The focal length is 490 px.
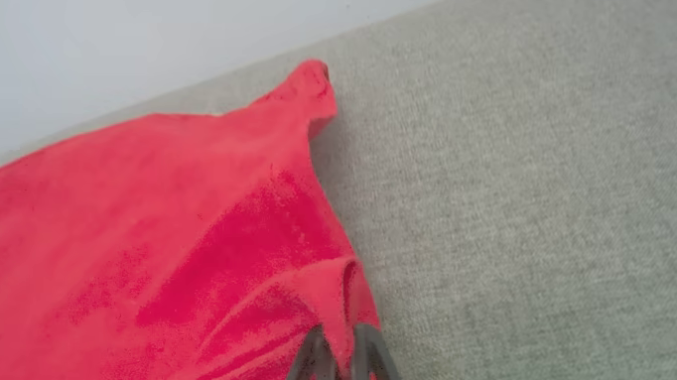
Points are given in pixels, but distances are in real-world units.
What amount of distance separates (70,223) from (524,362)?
0.178 metres

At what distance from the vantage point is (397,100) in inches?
8.86

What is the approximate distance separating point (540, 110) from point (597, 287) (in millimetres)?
82

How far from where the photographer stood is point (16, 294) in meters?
0.183

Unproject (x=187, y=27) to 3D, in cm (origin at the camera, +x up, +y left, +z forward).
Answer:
(15.0, 14.1, 47.6)

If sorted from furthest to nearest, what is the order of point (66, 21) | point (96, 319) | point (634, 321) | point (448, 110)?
point (66, 21) → point (448, 110) → point (96, 319) → point (634, 321)

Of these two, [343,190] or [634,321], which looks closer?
[634,321]

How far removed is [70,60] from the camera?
0.485 m

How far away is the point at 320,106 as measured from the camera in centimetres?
20.3

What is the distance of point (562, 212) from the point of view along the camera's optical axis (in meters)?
0.156

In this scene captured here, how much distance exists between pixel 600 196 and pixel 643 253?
0.95 inches

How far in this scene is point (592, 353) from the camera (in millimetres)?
123

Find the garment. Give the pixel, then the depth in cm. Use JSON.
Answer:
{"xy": [99, 273], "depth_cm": 17.4}

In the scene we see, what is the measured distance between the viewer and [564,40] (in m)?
0.226

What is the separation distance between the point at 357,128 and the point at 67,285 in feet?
0.429

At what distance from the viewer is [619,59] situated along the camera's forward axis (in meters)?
0.204

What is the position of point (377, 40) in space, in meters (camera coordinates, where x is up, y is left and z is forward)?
(0.080, -0.021, 0.276)

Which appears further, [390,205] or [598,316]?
[390,205]
